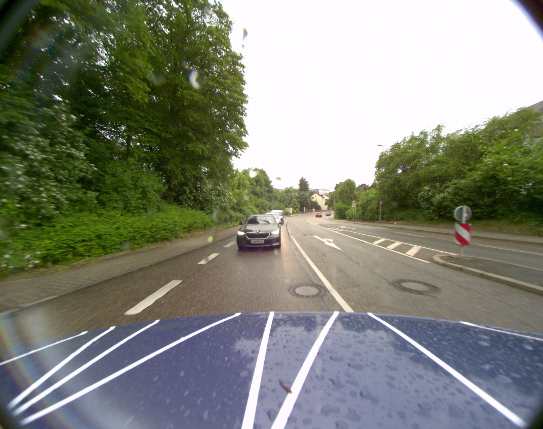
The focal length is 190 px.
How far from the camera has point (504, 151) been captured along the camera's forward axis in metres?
12.0

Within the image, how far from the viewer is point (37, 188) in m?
5.17

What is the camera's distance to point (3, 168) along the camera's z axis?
442 cm

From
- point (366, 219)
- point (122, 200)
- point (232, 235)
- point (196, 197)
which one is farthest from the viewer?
point (366, 219)

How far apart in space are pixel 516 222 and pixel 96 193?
74.3 feet

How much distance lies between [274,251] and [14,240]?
766cm

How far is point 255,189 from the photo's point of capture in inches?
1933

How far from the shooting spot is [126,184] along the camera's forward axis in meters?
7.76

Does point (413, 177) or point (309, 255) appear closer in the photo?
point (309, 255)

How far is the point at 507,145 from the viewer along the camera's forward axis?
1209cm

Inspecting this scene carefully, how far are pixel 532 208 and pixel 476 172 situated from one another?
3.61 meters

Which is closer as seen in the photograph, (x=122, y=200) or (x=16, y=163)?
(x=16, y=163)

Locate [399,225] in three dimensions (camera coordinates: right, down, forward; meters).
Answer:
(14.47, 0.97, 21.68)

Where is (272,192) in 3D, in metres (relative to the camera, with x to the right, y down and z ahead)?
(0.03, -8.55, 67.26)

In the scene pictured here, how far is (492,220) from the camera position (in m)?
13.4

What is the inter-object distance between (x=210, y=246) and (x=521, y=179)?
1740cm

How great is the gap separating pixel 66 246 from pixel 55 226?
77 centimetres

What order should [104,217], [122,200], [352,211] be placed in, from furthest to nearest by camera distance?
[352,211] > [122,200] > [104,217]

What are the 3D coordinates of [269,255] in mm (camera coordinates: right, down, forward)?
(-118, 1560, 7622)

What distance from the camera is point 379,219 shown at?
2663 cm

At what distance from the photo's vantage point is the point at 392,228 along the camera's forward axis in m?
19.8

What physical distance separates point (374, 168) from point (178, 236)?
925 inches

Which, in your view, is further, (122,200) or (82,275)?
(122,200)
